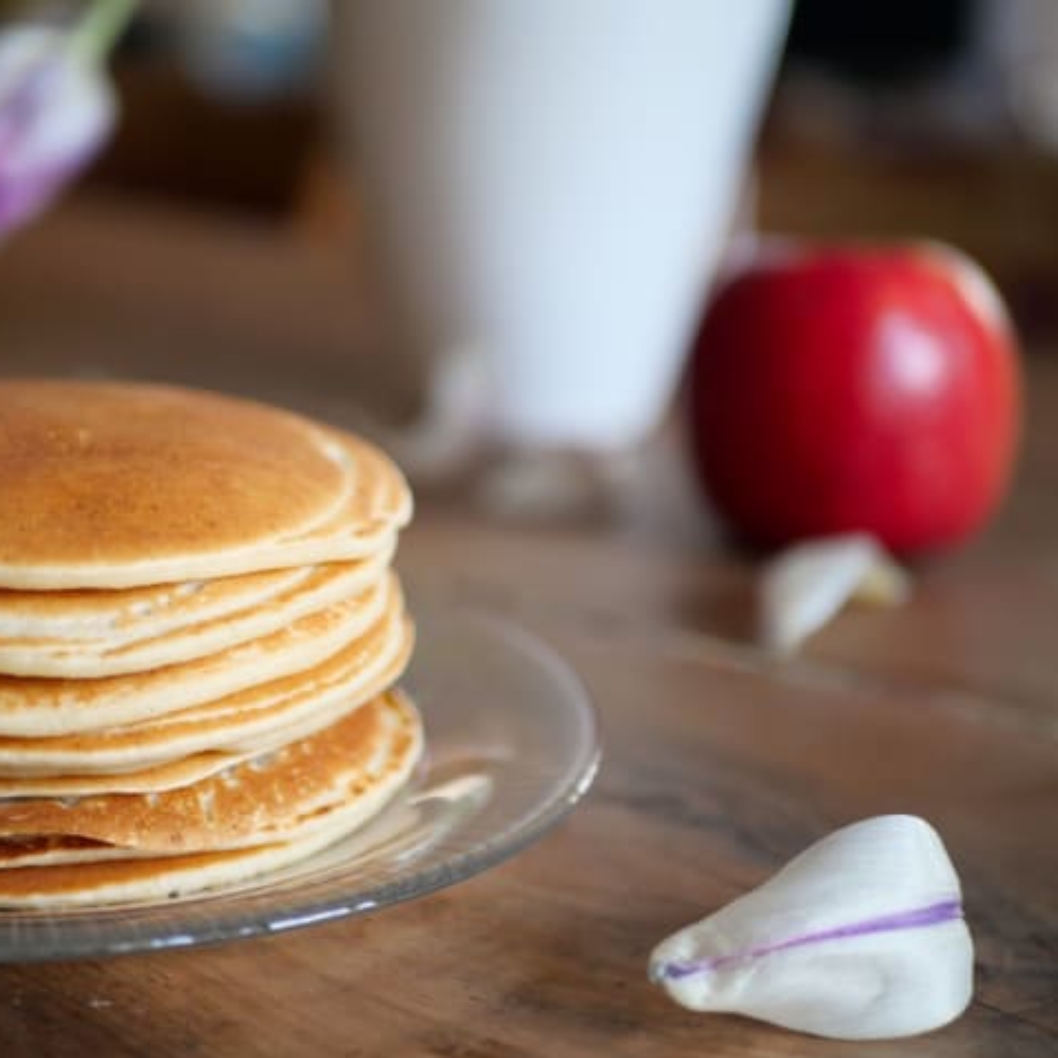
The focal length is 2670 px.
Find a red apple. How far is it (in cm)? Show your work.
Location: (855, 395)
Edge pixels: (691, 395), (1019, 395)
Size in pixels = 1019 - 691 = 328 px
Real size ~ 7.4 cm
Distance from the camera = focal length * real size / size in pixels = 2670 * 7.4 / 328 = 60.2 cm
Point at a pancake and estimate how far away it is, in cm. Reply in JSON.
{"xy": [49, 640], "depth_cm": 38.2}
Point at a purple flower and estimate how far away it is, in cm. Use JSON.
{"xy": [21, 129], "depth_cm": 62.8}
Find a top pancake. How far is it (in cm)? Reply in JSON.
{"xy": [63, 488], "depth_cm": 40.3}
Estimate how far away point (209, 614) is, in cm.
39.3
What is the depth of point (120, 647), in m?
0.385
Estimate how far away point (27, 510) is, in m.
0.396
